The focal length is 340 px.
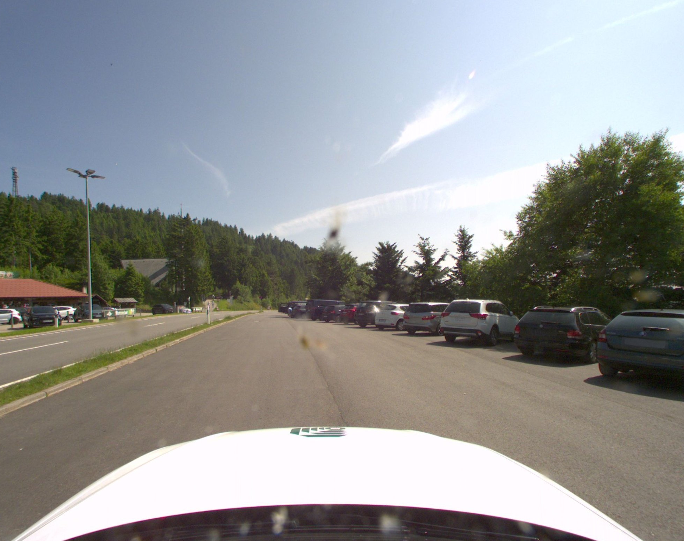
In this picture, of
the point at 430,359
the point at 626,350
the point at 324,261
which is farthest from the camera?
the point at 324,261

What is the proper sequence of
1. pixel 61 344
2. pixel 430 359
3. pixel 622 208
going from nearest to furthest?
1. pixel 430 359
2. pixel 61 344
3. pixel 622 208

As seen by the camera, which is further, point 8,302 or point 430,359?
point 8,302

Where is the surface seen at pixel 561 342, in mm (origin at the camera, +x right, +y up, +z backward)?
(5558, -1853, -9013)

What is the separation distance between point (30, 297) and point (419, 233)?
54.3m

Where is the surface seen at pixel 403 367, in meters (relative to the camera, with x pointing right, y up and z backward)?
(1.39, -2.22, -7.75)

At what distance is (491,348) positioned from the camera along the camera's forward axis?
11525mm

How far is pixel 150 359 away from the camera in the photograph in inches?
330

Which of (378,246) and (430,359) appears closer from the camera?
(430,359)

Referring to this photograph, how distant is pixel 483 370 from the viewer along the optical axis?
7593 millimetres

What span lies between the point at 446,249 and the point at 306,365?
27845 millimetres

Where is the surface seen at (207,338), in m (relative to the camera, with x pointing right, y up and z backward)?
(-5.68, -2.81, -13.52)

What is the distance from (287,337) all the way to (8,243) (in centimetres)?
9009

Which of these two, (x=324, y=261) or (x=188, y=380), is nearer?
(x=188, y=380)

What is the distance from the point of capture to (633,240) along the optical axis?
55.2 feet

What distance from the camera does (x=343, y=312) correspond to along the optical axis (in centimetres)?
2481

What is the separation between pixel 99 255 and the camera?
61.7 m

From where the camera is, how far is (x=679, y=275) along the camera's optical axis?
14.6 metres

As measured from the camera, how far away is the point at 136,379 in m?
6.17

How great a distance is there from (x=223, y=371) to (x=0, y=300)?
192 feet

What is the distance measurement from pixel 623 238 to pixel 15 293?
64.5 m

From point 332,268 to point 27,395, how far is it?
120ft

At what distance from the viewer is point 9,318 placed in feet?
88.9
